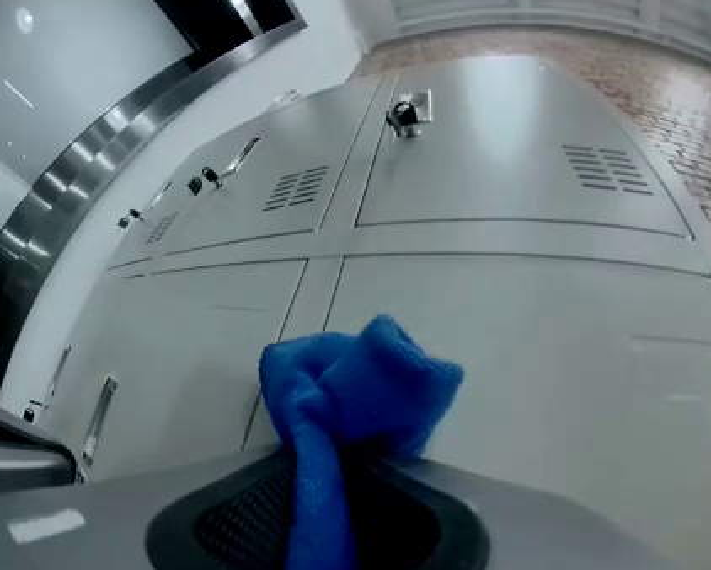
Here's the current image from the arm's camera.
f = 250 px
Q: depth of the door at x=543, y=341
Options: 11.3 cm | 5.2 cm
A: 11.3 cm
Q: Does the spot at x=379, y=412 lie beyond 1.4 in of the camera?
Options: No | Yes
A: Yes
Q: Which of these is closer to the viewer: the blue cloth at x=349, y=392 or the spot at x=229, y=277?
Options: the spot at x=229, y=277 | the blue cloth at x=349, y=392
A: the blue cloth at x=349, y=392
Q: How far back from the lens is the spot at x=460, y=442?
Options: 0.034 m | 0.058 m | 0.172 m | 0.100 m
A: 0.100 m
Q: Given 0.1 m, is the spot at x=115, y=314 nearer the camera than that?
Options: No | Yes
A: No
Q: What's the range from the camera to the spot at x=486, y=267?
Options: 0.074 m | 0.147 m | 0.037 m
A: 0.147 m
